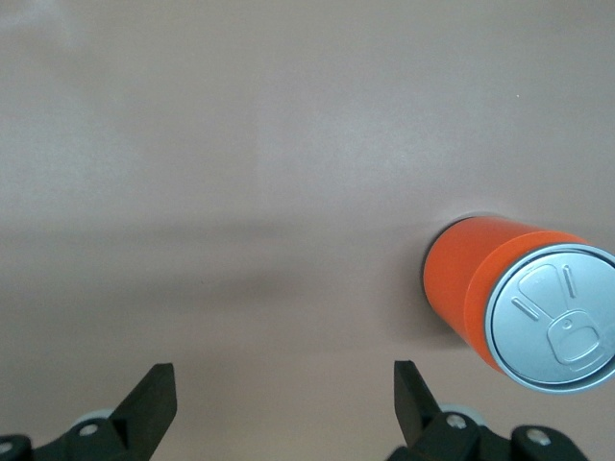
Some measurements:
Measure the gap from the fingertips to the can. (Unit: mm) My estimate: 318 mm.
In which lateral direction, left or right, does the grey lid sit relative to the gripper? The answer is right.
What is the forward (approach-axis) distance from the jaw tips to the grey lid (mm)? Looks like 212 mm.
